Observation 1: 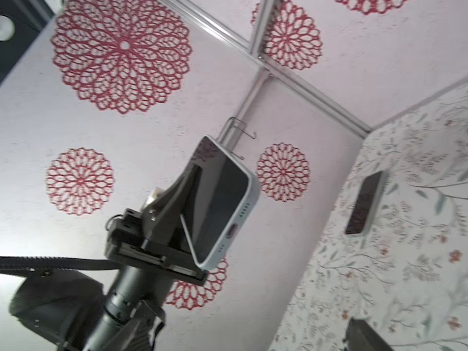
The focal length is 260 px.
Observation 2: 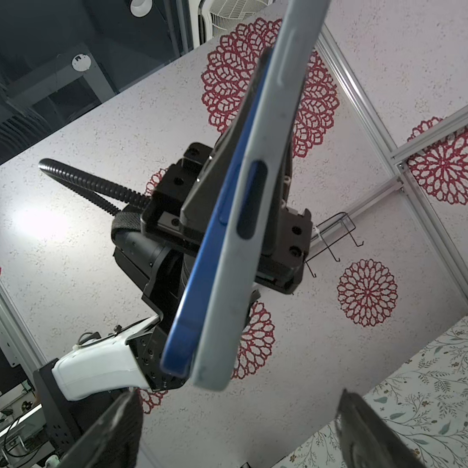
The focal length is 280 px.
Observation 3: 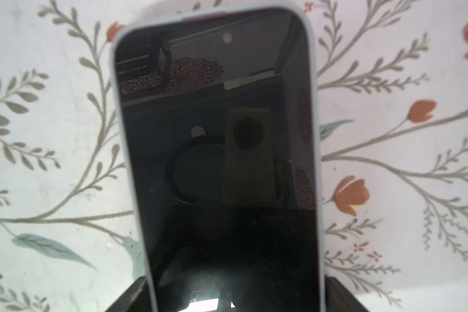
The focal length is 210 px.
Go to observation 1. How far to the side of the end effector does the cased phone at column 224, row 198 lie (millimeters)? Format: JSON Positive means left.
{"left_mm": 16}

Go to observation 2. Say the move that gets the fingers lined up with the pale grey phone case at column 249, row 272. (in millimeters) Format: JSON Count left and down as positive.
{"left_mm": -3, "down_mm": -46}

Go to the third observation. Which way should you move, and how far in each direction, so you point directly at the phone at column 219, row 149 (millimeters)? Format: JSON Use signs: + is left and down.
{"left_mm": 7, "down_mm": -56}

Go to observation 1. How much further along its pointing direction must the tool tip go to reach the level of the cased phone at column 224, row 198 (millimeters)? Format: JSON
{"answer_mm": 108}

